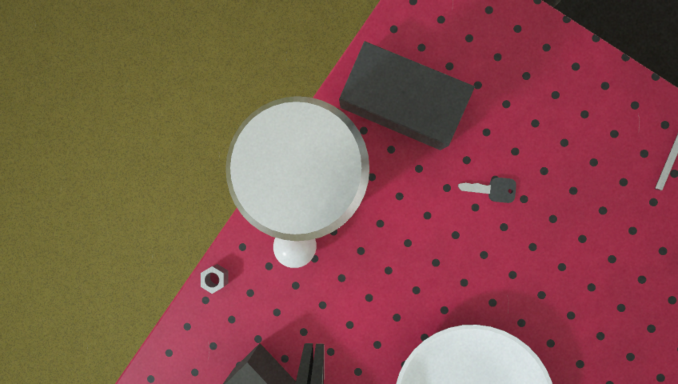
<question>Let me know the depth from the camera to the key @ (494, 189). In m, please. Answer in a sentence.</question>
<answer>Relative to the camera, the key @ (494, 189) sits at a depth of 0.261 metres.</answer>
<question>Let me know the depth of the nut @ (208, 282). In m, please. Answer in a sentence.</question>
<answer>Relative to the camera, the nut @ (208, 282) sits at a depth of 0.270 metres.</answer>
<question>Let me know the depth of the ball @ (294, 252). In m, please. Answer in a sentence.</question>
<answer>Relative to the camera, the ball @ (294, 252) sits at a depth of 0.238 metres.</answer>
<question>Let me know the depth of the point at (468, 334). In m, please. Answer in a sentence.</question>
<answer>Relative to the camera, the point at (468, 334) sits at a depth of 0.251 metres.</answer>
